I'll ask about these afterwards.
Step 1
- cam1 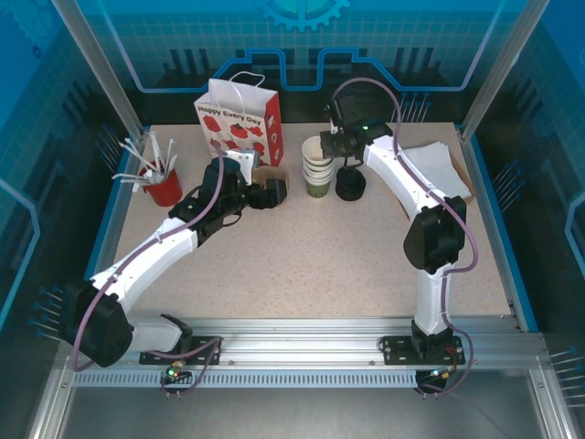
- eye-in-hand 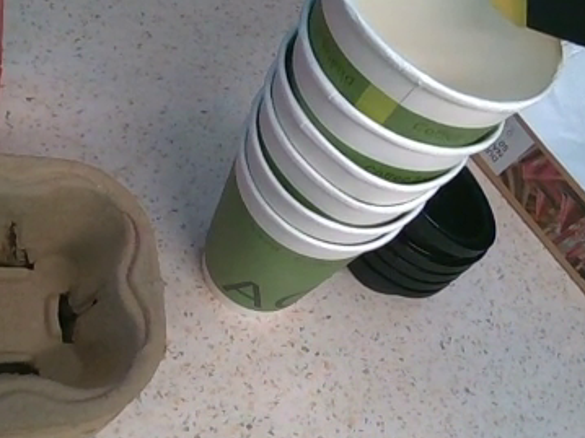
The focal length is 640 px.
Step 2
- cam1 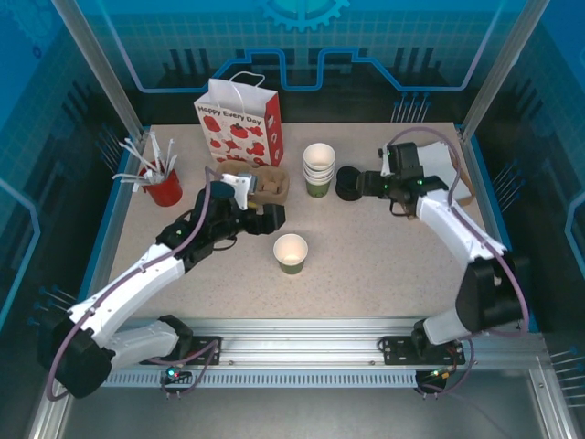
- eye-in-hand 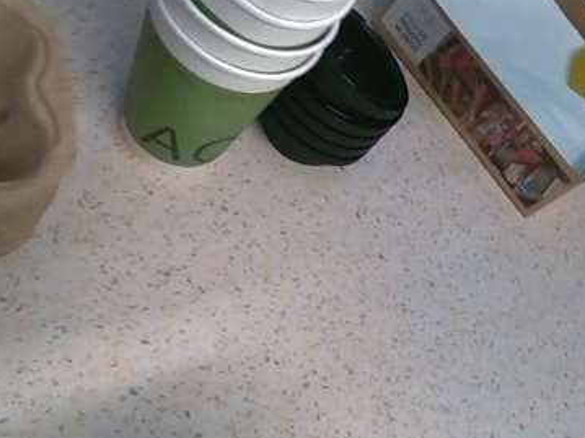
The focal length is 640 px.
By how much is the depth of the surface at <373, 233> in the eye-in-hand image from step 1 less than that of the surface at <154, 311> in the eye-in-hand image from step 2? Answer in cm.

6.3cm

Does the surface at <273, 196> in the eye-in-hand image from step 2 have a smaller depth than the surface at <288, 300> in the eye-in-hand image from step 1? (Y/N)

N

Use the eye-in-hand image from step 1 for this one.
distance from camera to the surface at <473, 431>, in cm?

around 38.2cm

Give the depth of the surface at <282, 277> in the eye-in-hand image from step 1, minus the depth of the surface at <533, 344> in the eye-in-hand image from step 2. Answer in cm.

-14.3cm

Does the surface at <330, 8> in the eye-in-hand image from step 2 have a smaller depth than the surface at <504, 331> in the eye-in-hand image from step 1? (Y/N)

Y

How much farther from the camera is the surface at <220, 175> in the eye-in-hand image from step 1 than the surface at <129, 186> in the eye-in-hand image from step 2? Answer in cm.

5.4cm

